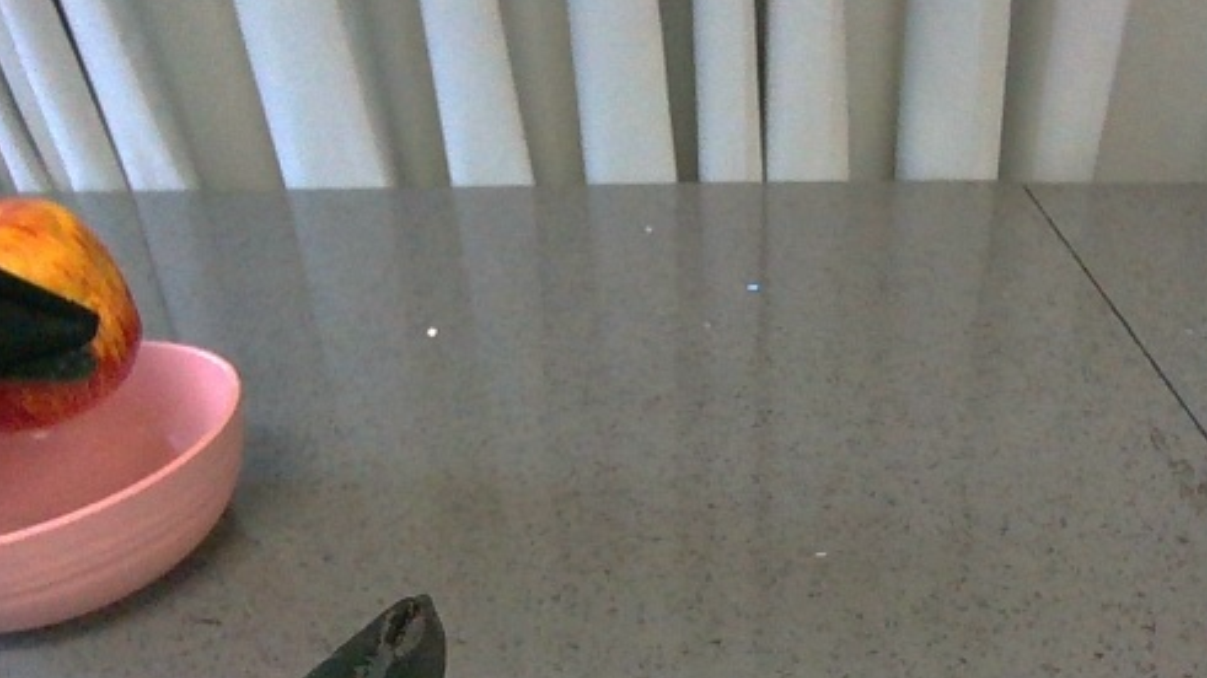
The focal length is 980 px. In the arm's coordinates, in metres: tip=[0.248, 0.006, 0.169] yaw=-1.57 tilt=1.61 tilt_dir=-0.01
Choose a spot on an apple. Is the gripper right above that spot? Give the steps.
Apple: at (111, 300)
Going straight down, the gripper lands: below the picture
Error right in the picture ≈ -0.190 m
Error up in the picture ≈ 0.186 m
Picture right, in the arm's axes = (cos(yaw), sin(yaw)) = (cos(-1.57), sin(-1.57)) = (0.001, -1.000)
Picture up, in the arm's axes = (-sin(yaw), cos(yaw)) = (1.000, 0.001)
Move = error right * picture right + error up * picture up = -0.190 * (0.001, -1.000) + 0.186 * (1.000, 0.001) = (0.186, 0.190) m
New position = tip + move = (0.248, 0.006) + (0.186, 0.190) = (0.434, 0.196) m
Distance to move = sqrt(0.186^2 + 0.190^2) = 0.266 m
Lined up (within 0.02 m)? 0.266 >= 0.02, so no
